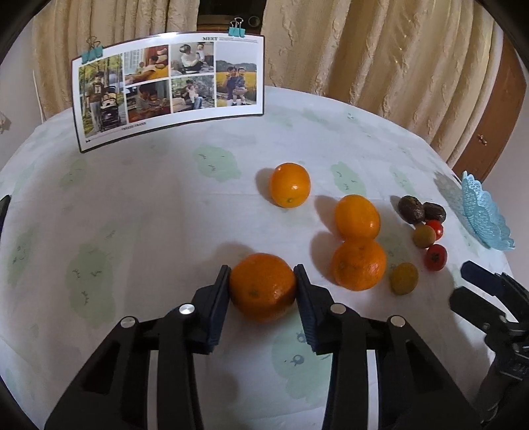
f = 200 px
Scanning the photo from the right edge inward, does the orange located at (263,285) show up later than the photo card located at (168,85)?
No.
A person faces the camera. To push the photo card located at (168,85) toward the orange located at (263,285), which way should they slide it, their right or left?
Left.
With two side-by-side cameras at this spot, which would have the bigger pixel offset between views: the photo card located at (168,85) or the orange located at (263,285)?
The orange.
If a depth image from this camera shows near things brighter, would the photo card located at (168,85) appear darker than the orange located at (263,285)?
Yes.
